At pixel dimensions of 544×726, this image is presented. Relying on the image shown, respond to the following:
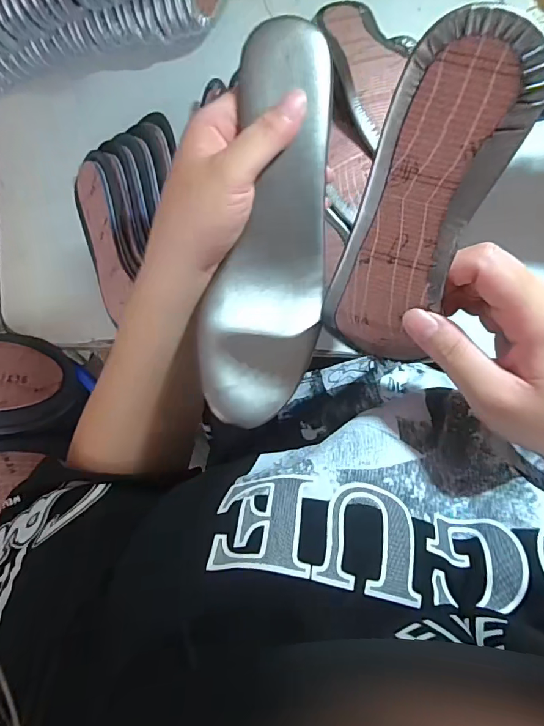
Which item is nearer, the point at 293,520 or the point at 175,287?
the point at 293,520

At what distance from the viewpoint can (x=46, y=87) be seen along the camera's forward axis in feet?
1.567

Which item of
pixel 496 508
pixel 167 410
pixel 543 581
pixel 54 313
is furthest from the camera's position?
pixel 54 313

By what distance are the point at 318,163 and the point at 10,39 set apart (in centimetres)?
31.1

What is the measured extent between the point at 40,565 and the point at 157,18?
17.75 inches

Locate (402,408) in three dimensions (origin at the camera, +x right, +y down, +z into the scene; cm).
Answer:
(8.4, 3.0, 28.8)

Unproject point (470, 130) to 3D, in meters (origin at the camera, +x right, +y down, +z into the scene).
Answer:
(0.077, -0.090, 0.175)

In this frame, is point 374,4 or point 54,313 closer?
point 374,4

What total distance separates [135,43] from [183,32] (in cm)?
4.7

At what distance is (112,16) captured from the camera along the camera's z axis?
1.318 ft

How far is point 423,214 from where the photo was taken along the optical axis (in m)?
0.205

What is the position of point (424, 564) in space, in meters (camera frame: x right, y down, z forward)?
(0.078, 0.102, 0.226)

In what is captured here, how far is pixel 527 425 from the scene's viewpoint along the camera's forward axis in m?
0.229

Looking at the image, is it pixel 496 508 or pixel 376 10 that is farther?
pixel 376 10

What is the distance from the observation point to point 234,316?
281 millimetres

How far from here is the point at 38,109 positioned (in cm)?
48.2

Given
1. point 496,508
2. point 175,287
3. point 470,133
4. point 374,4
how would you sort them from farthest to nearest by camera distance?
point 374,4 > point 175,287 > point 496,508 > point 470,133

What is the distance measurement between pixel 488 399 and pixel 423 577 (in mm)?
95

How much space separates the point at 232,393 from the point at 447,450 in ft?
0.467

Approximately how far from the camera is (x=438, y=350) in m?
0.234

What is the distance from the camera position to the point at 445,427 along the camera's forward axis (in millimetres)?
300

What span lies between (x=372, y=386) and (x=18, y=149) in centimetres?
45.2

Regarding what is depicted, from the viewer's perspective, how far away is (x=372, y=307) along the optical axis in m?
0.247
